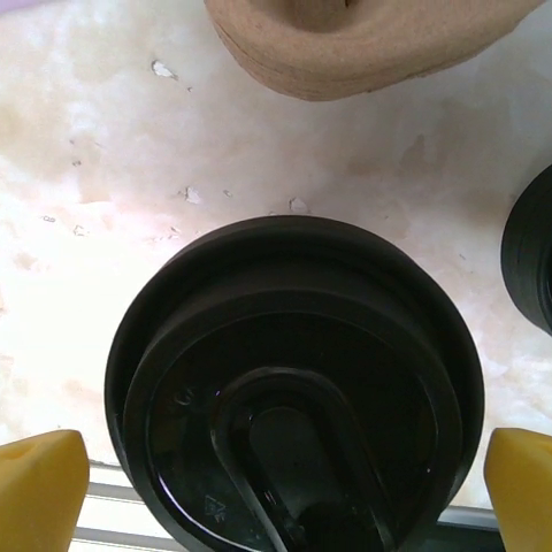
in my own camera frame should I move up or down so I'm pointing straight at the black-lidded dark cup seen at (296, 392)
up
